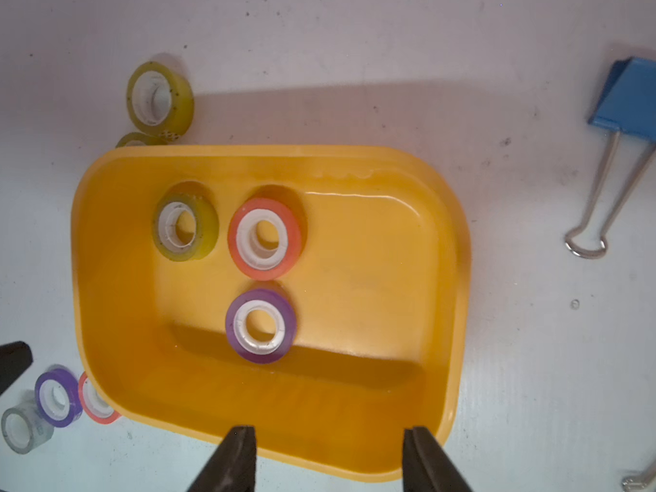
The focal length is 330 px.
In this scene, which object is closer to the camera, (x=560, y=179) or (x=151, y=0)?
(x=560, y=179)

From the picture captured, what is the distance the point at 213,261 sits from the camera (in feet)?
0.868

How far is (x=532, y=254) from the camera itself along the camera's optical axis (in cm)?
19.9

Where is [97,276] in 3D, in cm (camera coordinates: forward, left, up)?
(23.4, 16.2, -2.1)

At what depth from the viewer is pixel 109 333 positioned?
241 millimetres

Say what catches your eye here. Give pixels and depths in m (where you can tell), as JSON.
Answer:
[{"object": "yellowish transparent tape", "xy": [206, 244]}, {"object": "yellow-orange storage box", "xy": [112, 323], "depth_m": 0.245}, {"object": "clear roll", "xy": [19, 430]}]

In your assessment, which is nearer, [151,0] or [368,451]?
[368,451]

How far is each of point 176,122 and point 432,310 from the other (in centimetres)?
22.8

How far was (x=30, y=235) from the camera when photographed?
0.325 m

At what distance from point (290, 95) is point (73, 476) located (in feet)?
1.350

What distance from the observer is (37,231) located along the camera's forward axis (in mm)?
322

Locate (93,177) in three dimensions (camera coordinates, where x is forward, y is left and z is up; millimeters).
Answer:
(214, 148, 40)

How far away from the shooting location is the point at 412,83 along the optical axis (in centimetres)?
21.4

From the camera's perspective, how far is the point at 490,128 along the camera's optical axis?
0.663 ft

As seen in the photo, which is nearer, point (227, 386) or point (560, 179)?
point (560, 179)

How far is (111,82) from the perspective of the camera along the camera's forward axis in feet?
0.933

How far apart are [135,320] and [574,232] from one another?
316mm

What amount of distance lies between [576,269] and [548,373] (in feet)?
0.211
